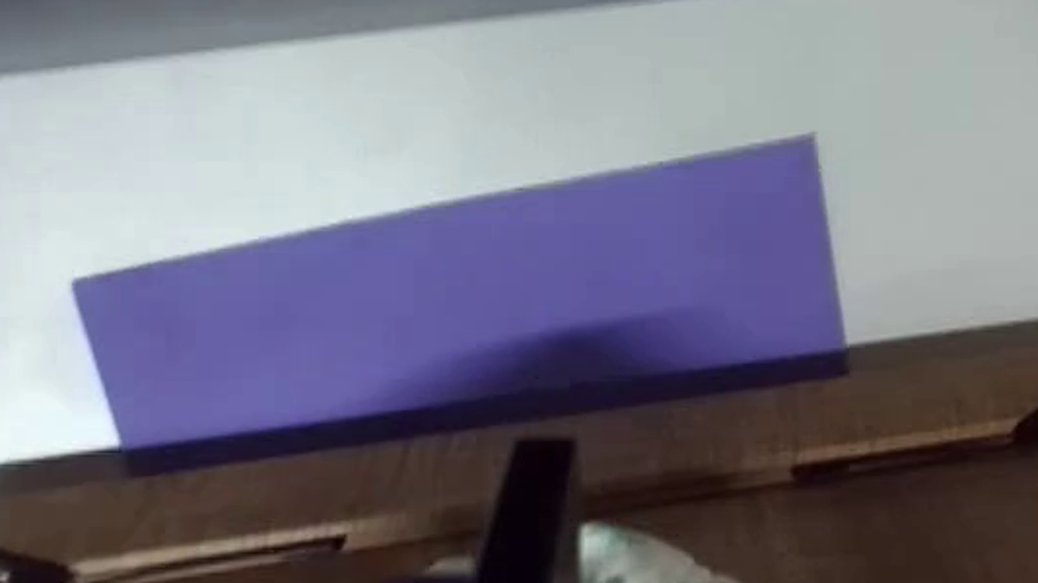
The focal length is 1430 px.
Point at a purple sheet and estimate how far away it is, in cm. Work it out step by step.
Position in the image: (621, 280)
Edge pixels: (104, 383), (831, 251)
Apparent span = sqrt((831 - 104)**2 + (383 - 251)**2) = 739 px
Real span ~ 25.4 cm
Depth = focal length * real span / apparent span = 1430 * 25.4 / 739 = 49.2 cm
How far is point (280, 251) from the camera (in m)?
0.474
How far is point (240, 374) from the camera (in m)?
0.484
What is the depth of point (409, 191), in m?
0.477
